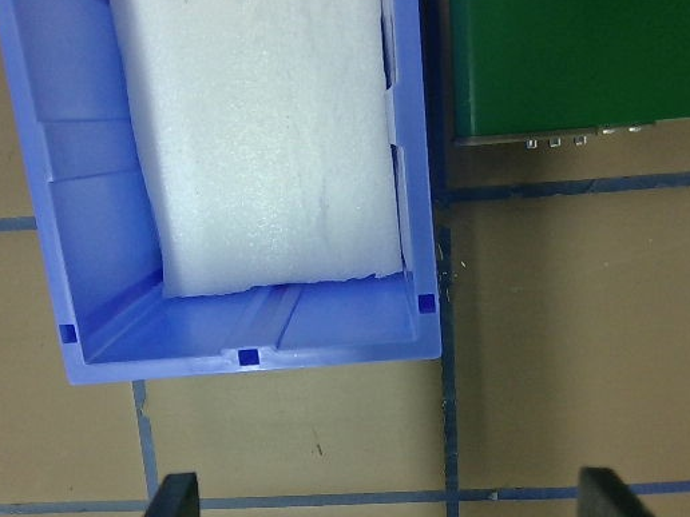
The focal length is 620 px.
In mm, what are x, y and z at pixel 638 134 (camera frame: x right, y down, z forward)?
(198, -84, 419)

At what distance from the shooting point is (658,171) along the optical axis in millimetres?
424

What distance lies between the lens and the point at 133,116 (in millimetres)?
400

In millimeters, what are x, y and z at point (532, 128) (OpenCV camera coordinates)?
(107, -74, 354)

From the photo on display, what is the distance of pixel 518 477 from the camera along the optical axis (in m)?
0.480

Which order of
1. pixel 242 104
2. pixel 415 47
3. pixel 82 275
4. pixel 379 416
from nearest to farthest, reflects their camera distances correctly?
pixel 415 47, pixel 82 275, pixel 242 104, pixel 379 416

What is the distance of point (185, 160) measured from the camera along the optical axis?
1.331 feet

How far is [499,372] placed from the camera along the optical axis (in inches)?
18.15

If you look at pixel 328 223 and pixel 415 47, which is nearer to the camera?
pixel 415 47

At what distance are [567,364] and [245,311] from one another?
0.242 meters

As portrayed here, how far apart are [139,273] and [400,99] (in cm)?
20.8

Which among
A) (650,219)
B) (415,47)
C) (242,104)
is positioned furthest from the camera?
(650,219)

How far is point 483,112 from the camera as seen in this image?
0.354 meters

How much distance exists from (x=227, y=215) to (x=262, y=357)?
0.415 feet

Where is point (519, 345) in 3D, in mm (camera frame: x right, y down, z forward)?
(128, 64, 456)

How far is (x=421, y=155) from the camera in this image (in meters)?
0.299

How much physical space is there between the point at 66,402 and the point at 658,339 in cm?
44.9

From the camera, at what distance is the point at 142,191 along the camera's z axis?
0.413 meters

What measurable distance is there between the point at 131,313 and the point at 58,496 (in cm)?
22.3

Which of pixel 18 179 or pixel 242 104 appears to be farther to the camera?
pixel 18 179

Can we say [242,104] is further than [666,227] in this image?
No

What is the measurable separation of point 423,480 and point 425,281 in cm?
23.8

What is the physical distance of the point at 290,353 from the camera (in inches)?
12.62
